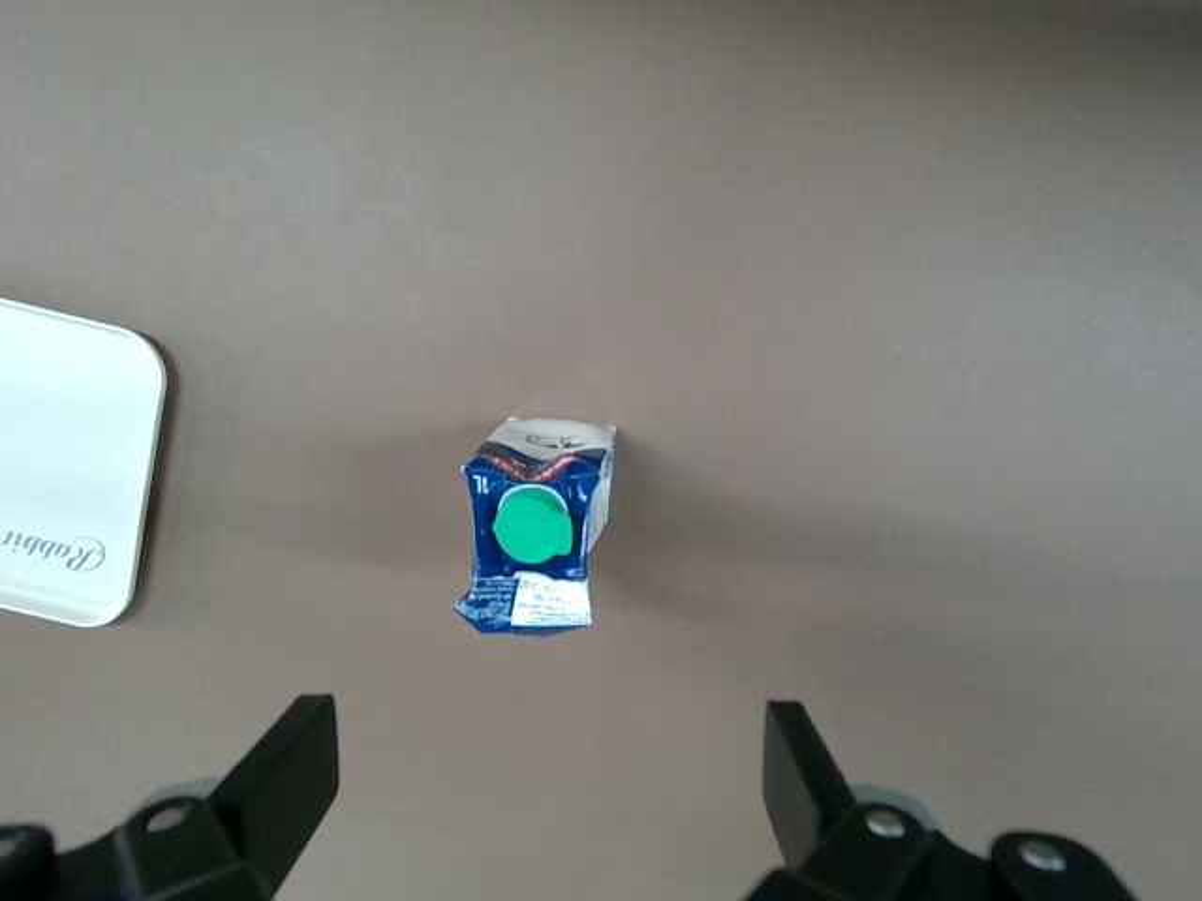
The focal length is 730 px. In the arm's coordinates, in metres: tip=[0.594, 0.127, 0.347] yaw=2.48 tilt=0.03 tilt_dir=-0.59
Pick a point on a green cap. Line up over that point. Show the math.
Green cap: pixel (532, 526)
Spot straight below the gripper: (587, 553)
Gap right in the picture ≈ -0.023 m
Gap up in the picture ≈ 0.013 m
Picture right, in the arm's axes = (cos(yaw), sin(yaw)) = (cos(2.48), sin(2.48)) = (-0.789, 0.614)
Picture up, in the arm's axes = (-sin(yaw), cos(yaw)) = (-0.614, -0.789)
Move = gap right × picture right + gap up × picture up = -0.023 × (-0.789, 0.614) + 0.013 × (-0.614, -0.789) = (0.010, -0.024) m
Target = tip + move = (0.594, 0.127) + (0.010, -0.024) = (0.604, 0.103) m
Distance to move = √(0.010² + (-0.024)²) = 0.026 m
Already lined up (within 0.02 m)? 0.026 ≥ 0.02, so no
